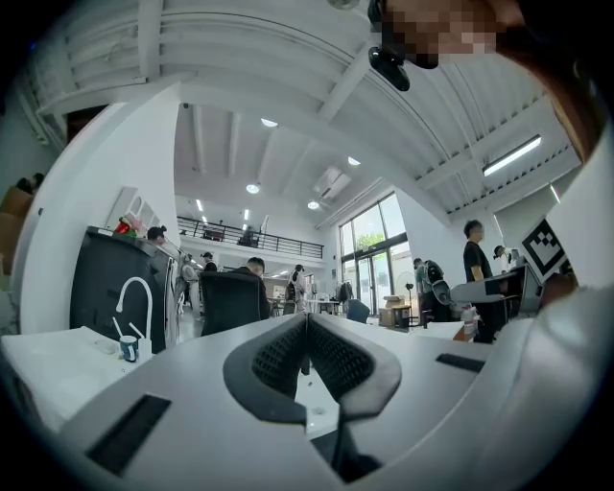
Along the camera's viewing axis, the surface at [176, 224] is 3.12 meters out.
Checking the surface at [275, 226] against the surface at [384, 219], the one with less depth is the surface at [384, 219].
The surface at [375, 270] has a depth from the camera of 5.54 meters.
The camera sees the surface at [203, 186] at a depth of 5.88 meters.
In this image, the depth of the surface at [369, 303] is roughly 5.38 meters.
The surface at [240, 117] has a depth from the camera of 4.05 meters.
The real-world distance between the surface at [369, 303] and the surface at [375, 270] is approximately 1.36 meters.
The real-world distance between the surface at [384, 219] and the surface at [203, 186] is approximately 8.32 meters.
